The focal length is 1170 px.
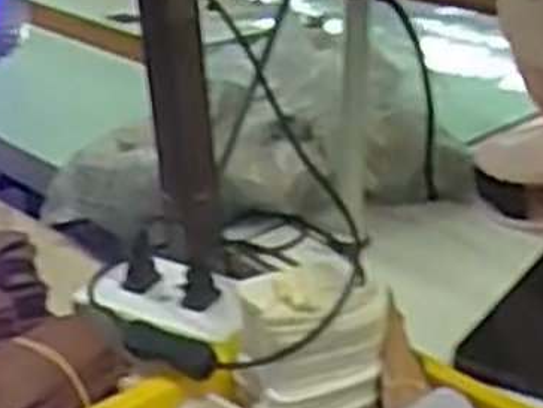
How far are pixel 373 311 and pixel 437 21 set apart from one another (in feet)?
1.913

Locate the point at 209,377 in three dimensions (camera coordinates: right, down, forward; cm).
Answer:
(-3.4, 9.5, 64.2)

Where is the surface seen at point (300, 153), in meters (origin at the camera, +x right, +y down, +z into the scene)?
(0.021, -0.037, 0.863)

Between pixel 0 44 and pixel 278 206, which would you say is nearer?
pixel 0 44

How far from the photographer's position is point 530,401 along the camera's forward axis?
62.9 cm

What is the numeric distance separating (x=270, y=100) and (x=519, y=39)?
18.1 cm

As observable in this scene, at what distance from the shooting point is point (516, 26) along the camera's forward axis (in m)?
0.824

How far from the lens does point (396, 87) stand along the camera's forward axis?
87.4 cm

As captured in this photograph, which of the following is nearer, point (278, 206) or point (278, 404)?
point (278, 404)

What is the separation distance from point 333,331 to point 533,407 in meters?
0.113

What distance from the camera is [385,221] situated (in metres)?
0.823

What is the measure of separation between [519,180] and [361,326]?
0.755 feet

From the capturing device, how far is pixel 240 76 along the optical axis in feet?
2.747

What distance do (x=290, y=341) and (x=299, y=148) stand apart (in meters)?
0.270

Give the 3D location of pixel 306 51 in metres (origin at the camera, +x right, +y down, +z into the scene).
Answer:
(0.024, -0.105, 0.812)

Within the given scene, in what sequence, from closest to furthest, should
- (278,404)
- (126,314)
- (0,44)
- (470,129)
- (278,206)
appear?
(0,44) < (278,404) < (126,314) < (278,206) < (470,129)

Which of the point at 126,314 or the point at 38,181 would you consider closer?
the point at 126,314

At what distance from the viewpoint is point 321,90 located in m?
0.807

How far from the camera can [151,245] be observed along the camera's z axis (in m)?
0.800

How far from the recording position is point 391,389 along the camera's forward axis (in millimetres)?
621

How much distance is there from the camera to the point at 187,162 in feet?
2.530

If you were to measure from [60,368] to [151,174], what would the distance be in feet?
0.669

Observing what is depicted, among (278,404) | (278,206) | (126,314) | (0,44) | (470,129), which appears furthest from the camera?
(470,129)
